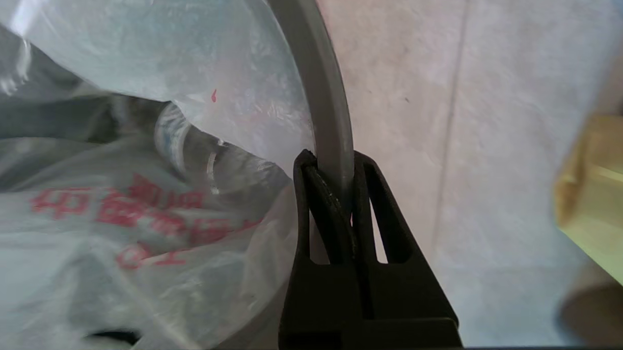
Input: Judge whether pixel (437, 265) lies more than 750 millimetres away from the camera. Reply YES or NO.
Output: NO
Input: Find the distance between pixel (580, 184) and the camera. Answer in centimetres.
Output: Around 39.5 centimetres
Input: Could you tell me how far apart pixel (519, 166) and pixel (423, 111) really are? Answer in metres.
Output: Around 0.156 metres
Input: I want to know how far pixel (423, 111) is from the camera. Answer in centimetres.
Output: Around 39.6 centimetres
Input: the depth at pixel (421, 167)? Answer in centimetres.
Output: Around 41.9 centimetres
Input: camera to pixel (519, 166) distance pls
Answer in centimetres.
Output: Around 42.4 centimetres
